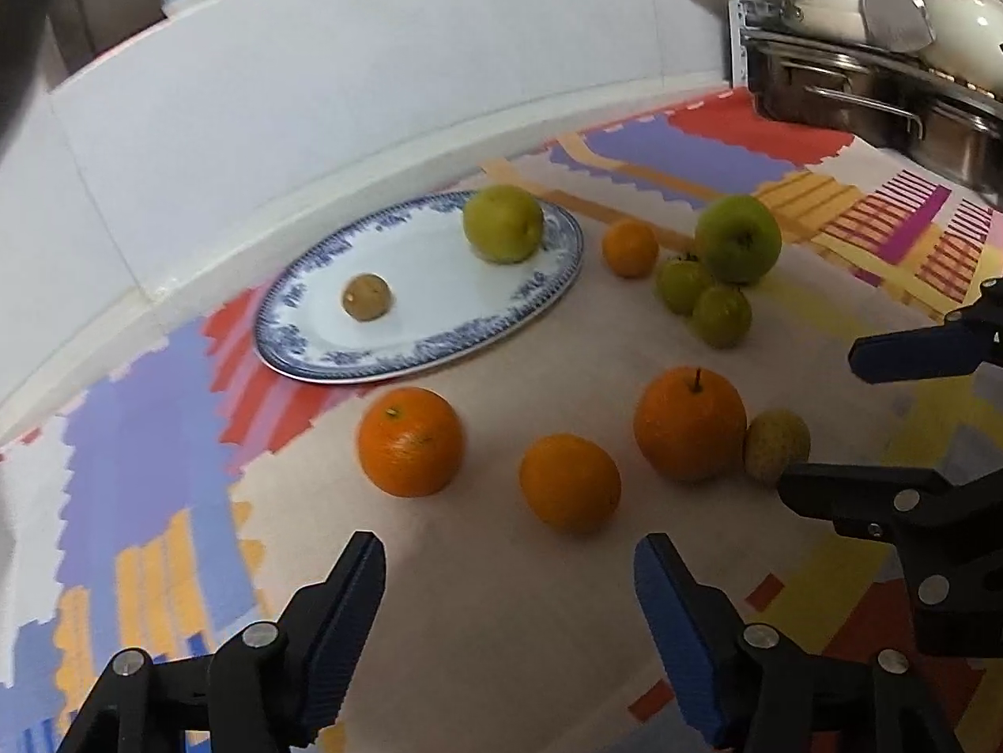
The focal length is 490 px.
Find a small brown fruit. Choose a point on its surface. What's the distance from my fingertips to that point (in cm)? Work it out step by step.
Where the fingertips would meet: pixel (506, 543), depth ~ 13.1 cm
Small brown fruit: pixel (367, 296), depth ~ 26.5 cm
Forward = object depth - fingertip depth = 26.5 - 13.1 = 13.4 cm
Right of the fingertips ~ -8.0 cm
Down from the fingertips ~ -10.4 cm
Distance = sqrt(forward**2 + right**2 + down**2) = sqrt(13.4**2 + (-8.0)**2 + (-10.4)**2) = 18.8 cm
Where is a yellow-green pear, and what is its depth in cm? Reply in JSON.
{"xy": [503, 223], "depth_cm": 26.7}
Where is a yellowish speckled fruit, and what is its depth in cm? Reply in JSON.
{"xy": [776, 445], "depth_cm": 14.9}
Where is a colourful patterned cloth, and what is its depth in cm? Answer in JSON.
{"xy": [514, 671], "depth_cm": 13.5}
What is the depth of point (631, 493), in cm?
17.1
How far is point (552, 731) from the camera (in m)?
0.12
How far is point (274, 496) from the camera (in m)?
0.20
